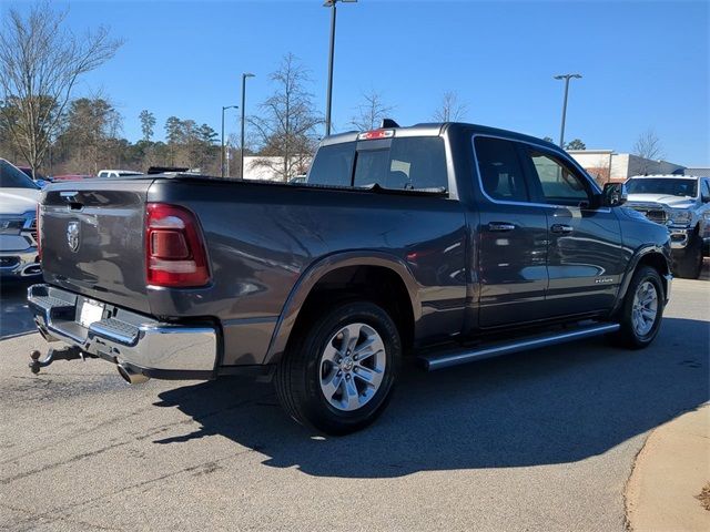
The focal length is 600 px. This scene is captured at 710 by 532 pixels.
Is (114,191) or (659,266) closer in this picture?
(114,191)

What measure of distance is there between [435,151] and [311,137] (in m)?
19.2

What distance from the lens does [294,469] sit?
3.49 metres

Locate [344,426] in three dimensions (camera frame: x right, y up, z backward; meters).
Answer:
(-0.07, -1.04, -3.90)

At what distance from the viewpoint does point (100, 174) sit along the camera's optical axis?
29531mm

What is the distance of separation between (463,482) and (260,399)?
5.90 feet

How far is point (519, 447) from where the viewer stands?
3873 mm

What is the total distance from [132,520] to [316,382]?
1.28m

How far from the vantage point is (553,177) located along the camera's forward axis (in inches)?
217

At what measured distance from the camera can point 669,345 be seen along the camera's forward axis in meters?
6.93

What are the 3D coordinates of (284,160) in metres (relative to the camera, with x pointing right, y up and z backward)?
(-2.73, 4.10, -23.39)

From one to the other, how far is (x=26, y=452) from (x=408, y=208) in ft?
9.19

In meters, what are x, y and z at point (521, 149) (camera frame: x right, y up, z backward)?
(1.44, 1.01, -5.22)

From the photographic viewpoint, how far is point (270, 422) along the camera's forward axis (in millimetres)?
4152

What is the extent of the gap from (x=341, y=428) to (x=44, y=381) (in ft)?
8.50

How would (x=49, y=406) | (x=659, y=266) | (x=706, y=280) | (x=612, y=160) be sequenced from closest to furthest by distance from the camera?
(x=49, y=406)
(x=659, y=266)
(x=706, y=280)
(x=612, y=160)

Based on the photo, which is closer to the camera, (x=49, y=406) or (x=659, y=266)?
(x=49, y=406)

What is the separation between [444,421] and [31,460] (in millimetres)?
2616

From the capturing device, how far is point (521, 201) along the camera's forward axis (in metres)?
5.02

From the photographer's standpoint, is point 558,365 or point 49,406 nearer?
point 49,406

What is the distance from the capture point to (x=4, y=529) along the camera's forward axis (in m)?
2.79

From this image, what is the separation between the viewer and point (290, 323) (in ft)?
11.6

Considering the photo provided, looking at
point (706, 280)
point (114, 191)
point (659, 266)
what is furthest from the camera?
point (706, 280)
